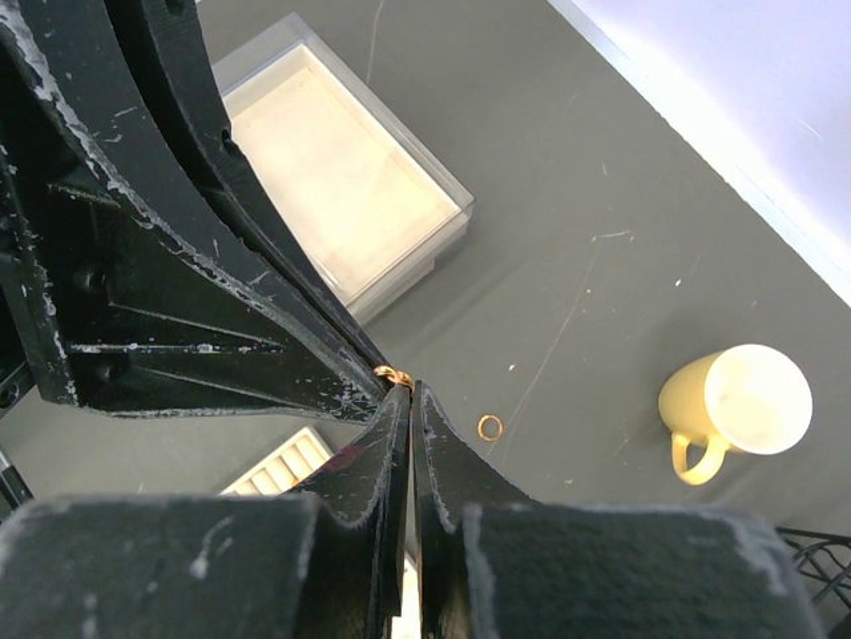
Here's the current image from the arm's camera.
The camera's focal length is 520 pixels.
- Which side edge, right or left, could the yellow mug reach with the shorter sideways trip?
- right
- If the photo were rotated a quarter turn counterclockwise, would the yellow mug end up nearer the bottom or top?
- top
